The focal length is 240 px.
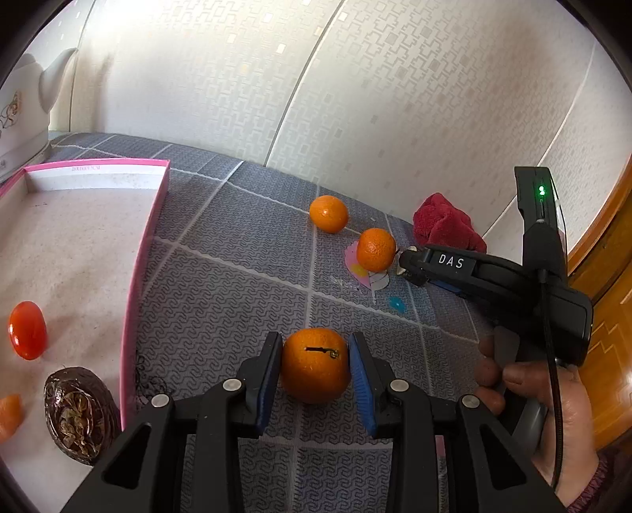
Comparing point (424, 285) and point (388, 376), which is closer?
point (388, 376)

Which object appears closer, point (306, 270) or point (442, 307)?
point (306, 270)

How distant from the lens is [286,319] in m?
0.15

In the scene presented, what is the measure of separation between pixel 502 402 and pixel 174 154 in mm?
385

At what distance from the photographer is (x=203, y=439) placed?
50mm

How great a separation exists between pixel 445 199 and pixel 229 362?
331mm

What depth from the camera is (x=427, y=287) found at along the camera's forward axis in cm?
25.4

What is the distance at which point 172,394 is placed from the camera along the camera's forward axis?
94 mm

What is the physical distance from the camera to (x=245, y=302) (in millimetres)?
149

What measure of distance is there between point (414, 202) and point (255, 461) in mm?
366

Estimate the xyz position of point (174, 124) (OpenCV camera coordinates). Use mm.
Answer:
(-189, -204, 242)

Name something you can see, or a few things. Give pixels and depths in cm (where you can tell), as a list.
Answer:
- mandarin [316, 364]: 10.5 cm
- white kettle [24, 102]
- red tomato [27, 329]
- pink-rimmed tray [148, 237]

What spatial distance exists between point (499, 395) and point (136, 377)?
20.1 centimetres

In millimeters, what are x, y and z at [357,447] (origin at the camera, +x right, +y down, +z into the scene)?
(25, 98, 112)

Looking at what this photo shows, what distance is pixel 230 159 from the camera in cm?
26.8

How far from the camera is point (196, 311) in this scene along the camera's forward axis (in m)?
0.13

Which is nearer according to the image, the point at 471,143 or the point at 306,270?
the point at 306,270

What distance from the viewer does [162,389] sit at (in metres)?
0.09
